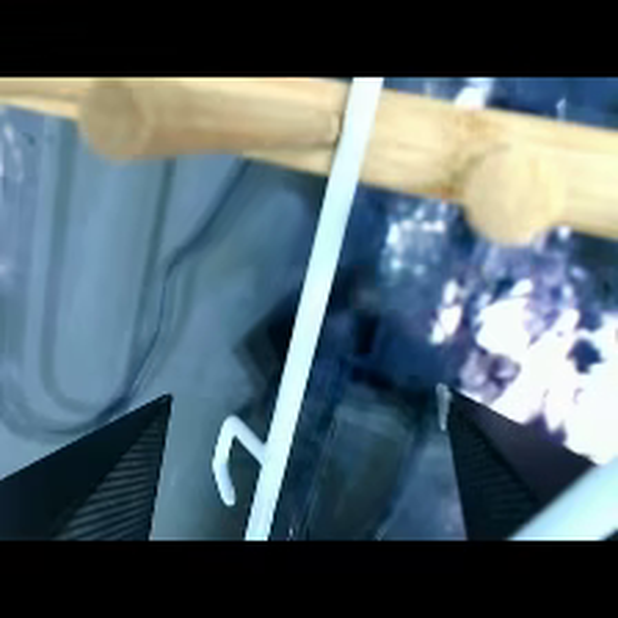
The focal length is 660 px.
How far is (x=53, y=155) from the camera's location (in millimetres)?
214

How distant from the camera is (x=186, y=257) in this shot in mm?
208

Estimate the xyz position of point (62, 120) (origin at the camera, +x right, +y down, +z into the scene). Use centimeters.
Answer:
(-7.2, -6.3, 21.0)

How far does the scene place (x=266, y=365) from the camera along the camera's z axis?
8.21 inches

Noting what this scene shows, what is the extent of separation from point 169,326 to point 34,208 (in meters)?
0.06

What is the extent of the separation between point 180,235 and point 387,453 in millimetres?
93

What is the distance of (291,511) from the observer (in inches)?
8.61

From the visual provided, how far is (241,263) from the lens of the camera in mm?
202

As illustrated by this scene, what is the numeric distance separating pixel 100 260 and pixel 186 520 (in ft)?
0.31

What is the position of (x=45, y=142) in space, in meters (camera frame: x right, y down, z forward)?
(-0.079, -0.057, 0.214)

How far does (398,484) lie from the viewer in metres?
0.20

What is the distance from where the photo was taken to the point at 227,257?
0.667ft

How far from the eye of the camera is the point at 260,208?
0.642 ft

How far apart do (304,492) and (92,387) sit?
0.08m

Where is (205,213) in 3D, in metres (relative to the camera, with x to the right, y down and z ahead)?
(-0.025, -0.032, 0.202)

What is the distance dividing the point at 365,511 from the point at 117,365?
0.317 ft

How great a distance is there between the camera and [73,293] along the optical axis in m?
0.23

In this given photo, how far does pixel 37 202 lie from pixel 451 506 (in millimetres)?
165
